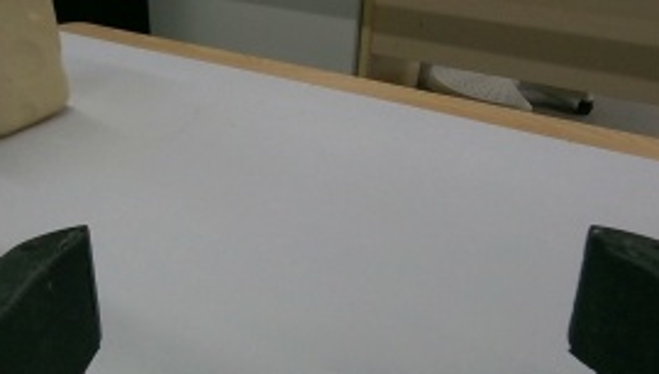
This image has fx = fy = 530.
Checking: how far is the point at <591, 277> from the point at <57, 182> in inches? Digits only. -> 11.5
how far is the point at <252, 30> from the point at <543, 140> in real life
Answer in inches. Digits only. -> 56.2
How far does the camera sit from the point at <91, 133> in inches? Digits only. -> 14.1
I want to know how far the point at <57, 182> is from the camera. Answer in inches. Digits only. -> 11.8
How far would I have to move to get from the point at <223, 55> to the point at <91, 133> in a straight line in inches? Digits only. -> 9.5
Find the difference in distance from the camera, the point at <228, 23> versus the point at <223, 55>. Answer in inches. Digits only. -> 44.9
